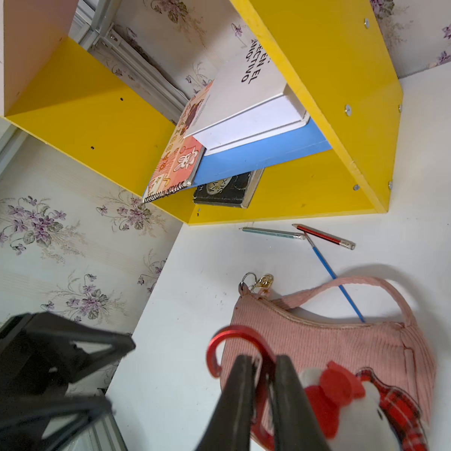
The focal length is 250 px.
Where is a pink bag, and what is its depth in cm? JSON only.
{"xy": [387, 346], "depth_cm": 23.2}
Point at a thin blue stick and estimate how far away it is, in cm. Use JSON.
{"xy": [317, 251], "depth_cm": 37.4}
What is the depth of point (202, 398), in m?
0.403
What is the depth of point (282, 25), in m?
0.185
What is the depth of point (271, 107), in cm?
28.8
